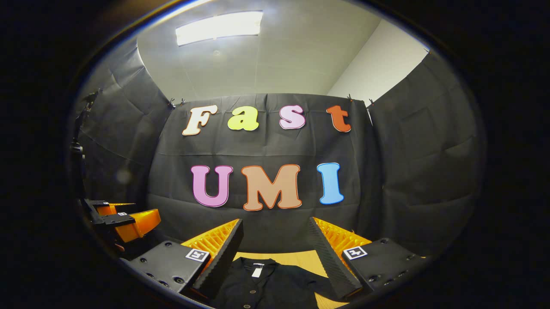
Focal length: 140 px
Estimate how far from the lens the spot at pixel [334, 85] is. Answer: 212.5 cm.
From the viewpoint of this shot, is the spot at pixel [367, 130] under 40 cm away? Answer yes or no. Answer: No.
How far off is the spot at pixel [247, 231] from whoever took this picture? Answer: 78.7 cm.
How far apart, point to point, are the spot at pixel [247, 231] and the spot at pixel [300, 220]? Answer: 34.0 cm.
